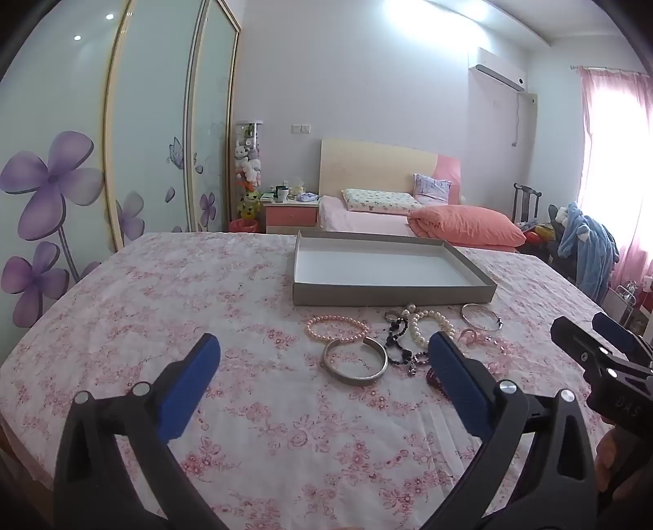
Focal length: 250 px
From the lens, the wide silver cuff located at (355, 361) is about 10 inches away.
From the lens, the empty grey box located at (392, 292) is about 13 inches away.
From the lens, the surface at (132, 199) is about 34 inches away.
From the lens, the pink floral cloth located at (204, 306) is about 12 inches away.
From the lens, the surface at (467, 208) is about 56 inches away.
From the lens, the surface at (503, 89) is about 74 inches away.
